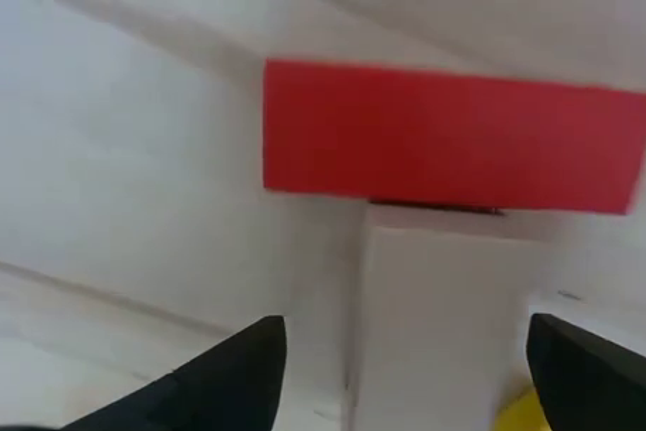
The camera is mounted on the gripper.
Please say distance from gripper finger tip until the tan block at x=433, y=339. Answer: 1.3 cm away.
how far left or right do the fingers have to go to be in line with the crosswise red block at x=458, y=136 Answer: Close to 0.8 cm right.
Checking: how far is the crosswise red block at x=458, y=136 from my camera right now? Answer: 9.0 cm, roughly.
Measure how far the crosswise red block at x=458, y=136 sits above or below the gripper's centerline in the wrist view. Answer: Looks like 4.6 cm up.
